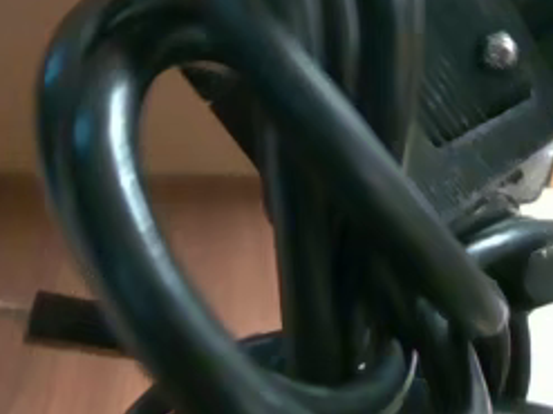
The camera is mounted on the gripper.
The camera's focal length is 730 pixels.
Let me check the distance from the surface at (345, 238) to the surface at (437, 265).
~0.4 inches

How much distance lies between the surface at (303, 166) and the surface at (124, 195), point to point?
Roughly 0.8 inches.

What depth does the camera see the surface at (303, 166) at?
Somewhere near 2.9 inches.

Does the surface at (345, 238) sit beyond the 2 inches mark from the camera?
yes

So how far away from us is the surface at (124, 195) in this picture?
Looks like 2.4 inches.

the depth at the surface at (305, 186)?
Approximately 3.0 inches.

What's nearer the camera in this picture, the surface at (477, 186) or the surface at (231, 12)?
The surface at (231, 12) is closer.

